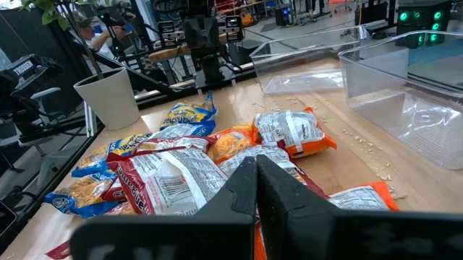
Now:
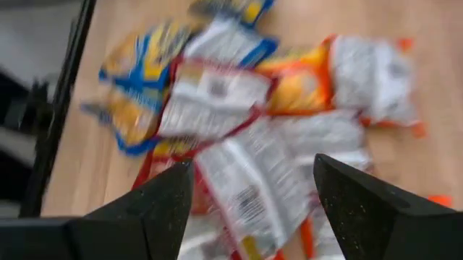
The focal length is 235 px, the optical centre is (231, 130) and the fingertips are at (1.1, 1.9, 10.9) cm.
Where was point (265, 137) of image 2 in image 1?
[197, 154]
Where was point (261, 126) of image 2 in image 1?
[195, 150]
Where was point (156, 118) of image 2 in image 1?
[112, 182]
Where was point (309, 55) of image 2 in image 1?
[238, 125]
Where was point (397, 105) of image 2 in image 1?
[306, 130]
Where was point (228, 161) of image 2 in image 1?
[157, 158]
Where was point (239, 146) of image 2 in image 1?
[169, 152]
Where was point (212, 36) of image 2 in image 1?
[166, 129]
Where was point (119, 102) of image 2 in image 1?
[83, 183]
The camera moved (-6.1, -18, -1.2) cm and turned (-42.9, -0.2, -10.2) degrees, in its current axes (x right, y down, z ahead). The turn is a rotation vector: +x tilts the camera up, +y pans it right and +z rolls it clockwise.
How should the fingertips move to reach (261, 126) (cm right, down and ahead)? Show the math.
Match in image 1: (195, 150)
Lens distortion: small
With the camera's turn undone = (195, 150) rotated by (42.9, 0.2, 10.2) degrees = (202, -63)
Shift in y = -63 - 126 = -189 px
Pixels from centre = -63 - 130 = -193 px
Depth = (focal length · move down - pixels from centre · move ahead) / shift = (235 · (-18) - (-193) · (-1.2)) / (-189) = (-4230 - 231.6) / (-189) = -4461.6 / (-189) = 23.6 cm
Right of the camera = (x - centre x) · depth / focal length = (261 - 231) · 23.6 / 235 = 3.0 cm
Down from the camera = (y - centre y) · depth / focal length = (126 - 130) · 23.6 / 235 = -0.4 cm
From the fingertips = (right, down, depth) - fingertips = (3.0, -0.4, 23.6) - (1.1, 1.9, 10.9) = (1.9, -2.3, 12.7) cm
Between the fingers? no
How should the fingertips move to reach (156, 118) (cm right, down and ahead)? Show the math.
Match in image 1: (112, 182)
Lens distortion: small
With the camera's turn undone = (112, 182) rotated by (42.9, 0.2, 10.2) degrees = (102, -35)
Shift in y = -35 - 118 = -153 px
Pixels from centre = -35 - 130 = -165 px
Depth = (focal length · move down - pixels from centre · move ahead) / shift = (235 · (-18) - (-165) · (-1.2)) / (-153) = (-4230 - 198) / (-153) = -4428 / (-153) = 28.9 cm
Right of the camera = (x - centre x) · depth / focal length = (156 - 231) · 28.9 / 235 = -9.2 cm
Down from the camera = (y - centre y) · depth / focal length = (118 - 130) · 28.9 / 235 = -1.5 cm
From the fingertips = (right, down, depth) - fingertips = (-9.2, -1.5, 28.9) - (1.1, 1.9, 10.9) = (-10.3, -3.4, 18.0) cm
Between the fingers? no
